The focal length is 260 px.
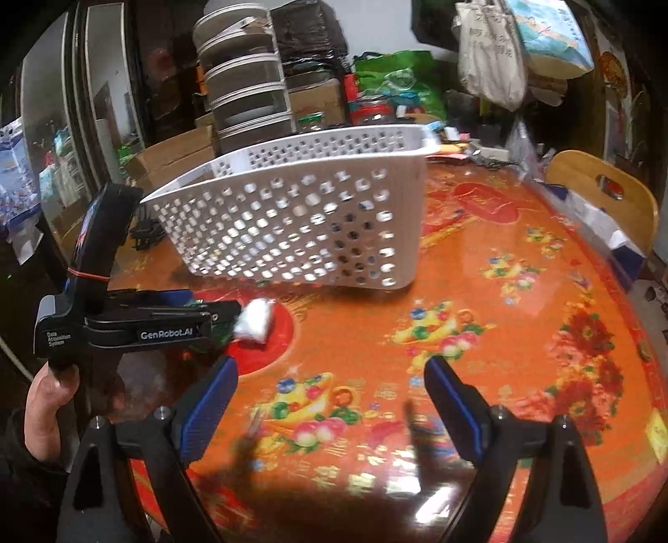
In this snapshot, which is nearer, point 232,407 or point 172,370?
point 232,407

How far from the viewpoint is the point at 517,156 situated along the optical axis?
60.6 cm

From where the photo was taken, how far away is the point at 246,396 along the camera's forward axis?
0.172m

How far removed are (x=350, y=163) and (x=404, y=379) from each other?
145 millimetres

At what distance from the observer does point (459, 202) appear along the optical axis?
1.174 feet

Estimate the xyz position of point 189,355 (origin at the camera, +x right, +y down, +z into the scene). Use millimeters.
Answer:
(-132, 64, 209)

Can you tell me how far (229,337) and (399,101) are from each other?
3.748ft

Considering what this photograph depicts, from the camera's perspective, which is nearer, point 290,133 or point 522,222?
point 522,222

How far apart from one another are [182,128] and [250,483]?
1514 mm

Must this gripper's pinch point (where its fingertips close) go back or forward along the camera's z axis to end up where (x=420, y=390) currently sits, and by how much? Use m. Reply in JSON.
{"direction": "forward", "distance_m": 0.025}

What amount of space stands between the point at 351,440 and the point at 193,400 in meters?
0.102

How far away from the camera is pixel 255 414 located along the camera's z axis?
160mm

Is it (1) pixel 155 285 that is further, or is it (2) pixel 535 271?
(1) pixel 155 285

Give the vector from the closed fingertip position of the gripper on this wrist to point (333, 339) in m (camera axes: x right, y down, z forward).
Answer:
(0.001, 0.005, 0.073)

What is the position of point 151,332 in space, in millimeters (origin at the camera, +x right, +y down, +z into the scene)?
(-98, 25, 113)

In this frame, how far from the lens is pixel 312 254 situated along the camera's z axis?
20.5 centimetres

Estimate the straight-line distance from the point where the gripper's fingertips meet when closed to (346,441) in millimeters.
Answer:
59

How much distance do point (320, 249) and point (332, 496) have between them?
0.173m

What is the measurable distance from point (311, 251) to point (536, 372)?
20.2cm

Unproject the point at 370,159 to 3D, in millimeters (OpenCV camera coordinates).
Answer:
(23, -74, 135)

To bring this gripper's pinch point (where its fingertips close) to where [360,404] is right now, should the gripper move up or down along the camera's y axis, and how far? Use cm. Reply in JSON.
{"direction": "down", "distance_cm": 4.1}

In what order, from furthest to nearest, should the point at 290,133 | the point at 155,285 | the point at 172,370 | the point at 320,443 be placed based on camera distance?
1. the point at 290,133
2. the point at 155,285
3. the point at 172,370
4. the point at 320,443

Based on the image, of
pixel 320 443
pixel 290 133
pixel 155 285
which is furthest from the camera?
pixel 290 133

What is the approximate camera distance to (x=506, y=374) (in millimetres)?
144

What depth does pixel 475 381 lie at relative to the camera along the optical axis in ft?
0.485

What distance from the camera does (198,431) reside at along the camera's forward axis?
0.070 meters

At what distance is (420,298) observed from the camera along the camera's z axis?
21.9 centimetres
